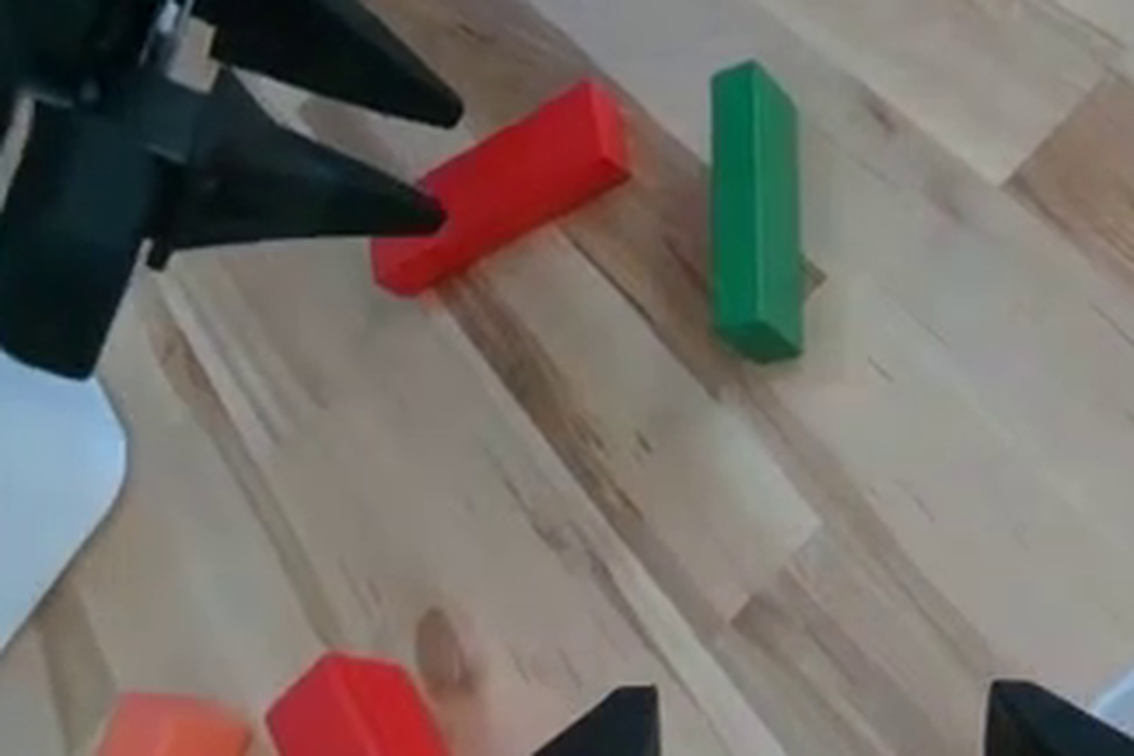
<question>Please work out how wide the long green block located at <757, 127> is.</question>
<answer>around 23 mm</answer>
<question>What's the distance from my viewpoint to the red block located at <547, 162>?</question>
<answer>around 336 mm</answer>
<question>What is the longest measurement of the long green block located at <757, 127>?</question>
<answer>around 78 mm</answer>
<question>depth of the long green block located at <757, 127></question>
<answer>around 295 mm</answer>
